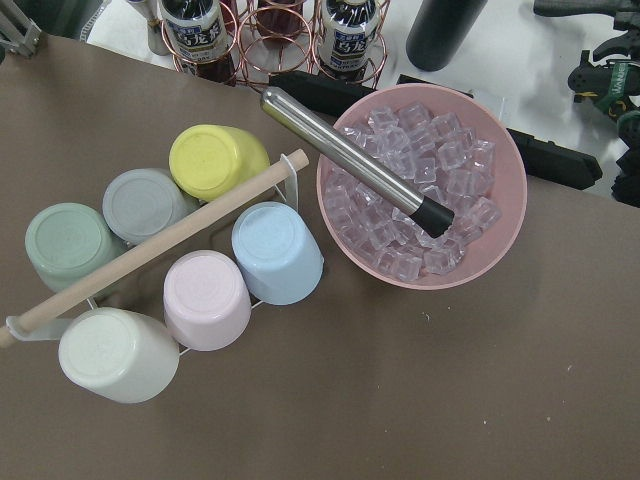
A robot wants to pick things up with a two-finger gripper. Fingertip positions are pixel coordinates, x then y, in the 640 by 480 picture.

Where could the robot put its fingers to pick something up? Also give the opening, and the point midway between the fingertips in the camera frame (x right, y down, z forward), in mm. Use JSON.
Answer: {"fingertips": [[162, 260], [233, 347]], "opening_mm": 89, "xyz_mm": [-96, 47, 363]}

